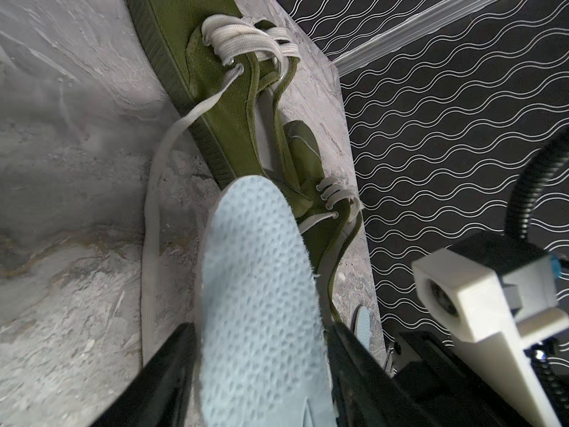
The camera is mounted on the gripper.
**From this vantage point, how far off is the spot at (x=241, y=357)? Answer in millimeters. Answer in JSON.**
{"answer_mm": 85}

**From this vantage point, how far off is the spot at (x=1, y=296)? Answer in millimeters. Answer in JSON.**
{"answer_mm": 104}

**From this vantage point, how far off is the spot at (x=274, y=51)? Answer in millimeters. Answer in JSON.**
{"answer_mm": 173}

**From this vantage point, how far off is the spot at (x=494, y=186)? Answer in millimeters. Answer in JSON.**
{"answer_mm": 559}

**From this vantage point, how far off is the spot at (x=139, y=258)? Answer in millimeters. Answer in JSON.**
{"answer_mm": 159}

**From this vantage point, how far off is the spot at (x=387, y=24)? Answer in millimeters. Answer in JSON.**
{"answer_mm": 580}

